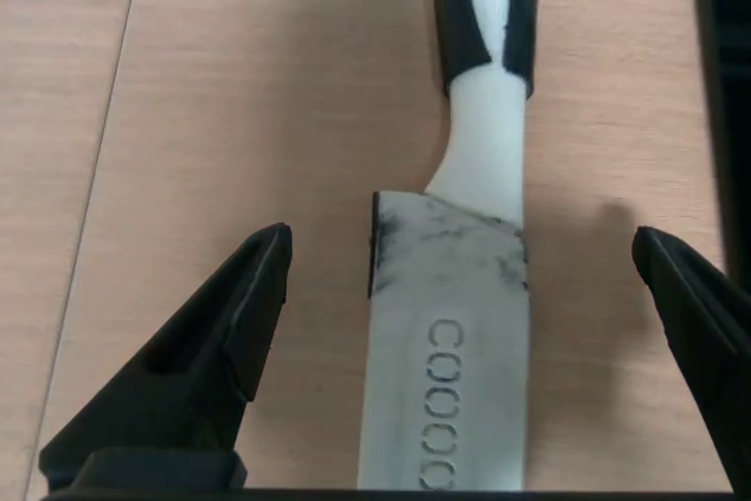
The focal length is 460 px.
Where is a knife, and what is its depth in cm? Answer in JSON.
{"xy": [444, 398], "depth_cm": 12.8}
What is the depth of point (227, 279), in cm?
9.8
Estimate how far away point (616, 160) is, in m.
0.173
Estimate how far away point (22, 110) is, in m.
0.167
